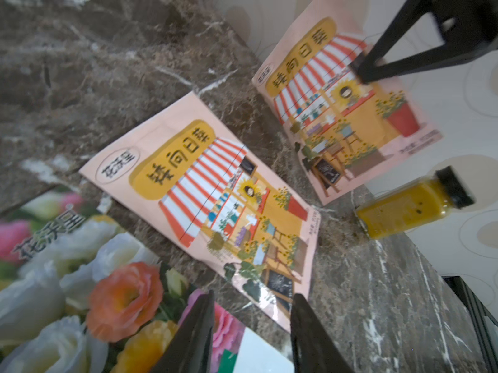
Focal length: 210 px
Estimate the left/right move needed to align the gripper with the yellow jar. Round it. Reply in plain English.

For the yellow jar: 7 inches right.

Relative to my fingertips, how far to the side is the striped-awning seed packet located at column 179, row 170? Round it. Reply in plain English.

Looks like 2 inches left.

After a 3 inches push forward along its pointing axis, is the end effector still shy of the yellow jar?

yes

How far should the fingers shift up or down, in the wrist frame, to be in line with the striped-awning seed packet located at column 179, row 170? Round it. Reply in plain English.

I'd say 1 inch up.

